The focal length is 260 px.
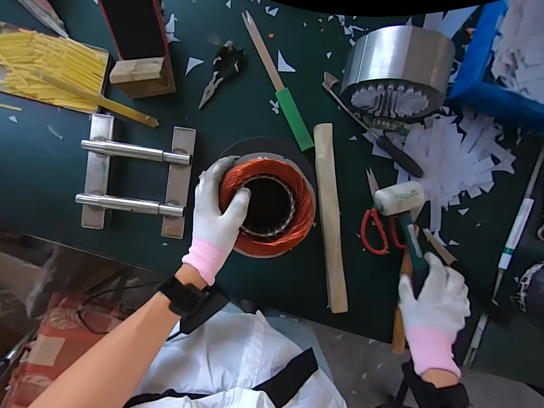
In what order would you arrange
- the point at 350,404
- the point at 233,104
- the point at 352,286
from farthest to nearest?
the point at 350,404 > the point at 352,286 > the point at 233,104

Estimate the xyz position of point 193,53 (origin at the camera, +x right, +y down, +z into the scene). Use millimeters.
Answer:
(-143, -275, 478)

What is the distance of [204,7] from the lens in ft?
1.553

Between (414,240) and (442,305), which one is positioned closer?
(442,305)

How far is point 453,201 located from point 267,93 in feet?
1.319

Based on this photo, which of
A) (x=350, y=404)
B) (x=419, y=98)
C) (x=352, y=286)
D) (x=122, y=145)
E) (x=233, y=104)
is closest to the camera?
(x=419, y=98)

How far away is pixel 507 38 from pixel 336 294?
18.82 inches

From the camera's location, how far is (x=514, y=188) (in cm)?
50.0

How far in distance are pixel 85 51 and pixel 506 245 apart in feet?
2.786

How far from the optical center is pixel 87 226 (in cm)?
45.8

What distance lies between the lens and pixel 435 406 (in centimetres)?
33.8

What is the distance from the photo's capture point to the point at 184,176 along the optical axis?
463mm

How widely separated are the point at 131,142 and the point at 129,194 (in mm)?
95

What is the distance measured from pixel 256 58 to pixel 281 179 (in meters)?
0.251

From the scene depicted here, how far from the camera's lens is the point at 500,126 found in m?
0.493

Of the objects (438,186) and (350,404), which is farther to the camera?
(350,404)

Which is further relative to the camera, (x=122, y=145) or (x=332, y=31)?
(x=332, y=31)

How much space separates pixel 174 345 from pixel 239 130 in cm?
36.2

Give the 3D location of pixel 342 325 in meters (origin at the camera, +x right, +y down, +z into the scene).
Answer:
(0.156, 0.268, 0.581)

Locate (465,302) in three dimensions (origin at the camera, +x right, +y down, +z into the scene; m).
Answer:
(0.291, 0.148, 0.394)

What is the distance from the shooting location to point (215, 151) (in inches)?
18.92

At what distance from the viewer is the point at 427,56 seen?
347 millimetres

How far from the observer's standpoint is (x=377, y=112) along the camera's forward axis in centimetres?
46.7
